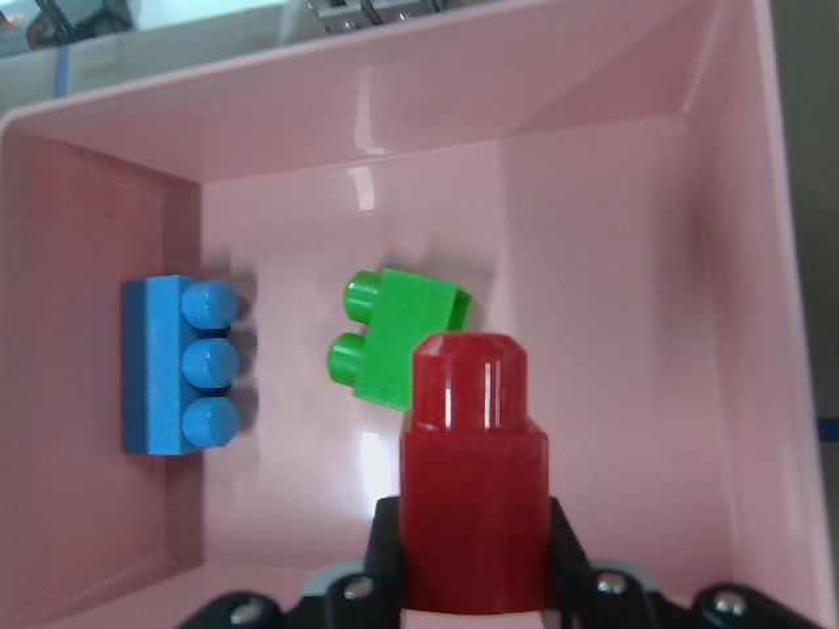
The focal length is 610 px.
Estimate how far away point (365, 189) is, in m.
0.33
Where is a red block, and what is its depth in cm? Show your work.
Location: (473, 501)
Edge pixels: (401, 473), (547, 473)
Span in pixels = 547 - 401 = 146 px
True span ≈ 3.1 cm
Distance = focal length × true span / span in pixels = 610 × 3.1 / 146 = 13.0 cm
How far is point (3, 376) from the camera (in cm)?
27.5
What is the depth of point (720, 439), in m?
0.27
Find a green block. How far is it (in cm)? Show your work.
Location: (403, 307)
Edge pixels: (379, 403), (413, 275)
Span in pixels = √((413 - 379)² + (403 - 275)²) = 132 px
True span ≈ 6.2 cm
Distance = focal length × true span / span in pixels = 610 × 6.2 / 132 = 28.7 cm
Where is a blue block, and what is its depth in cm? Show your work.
Location: (181, 363)
Edge pixels: (182, 275), (182, 454)
Span in pixels = 454 - 275 = 179 px
True span ≈ 9.5 cm
Distance = focal length × true span / span in pixels = 610 × 9.5 / 179 = 32.4 cm
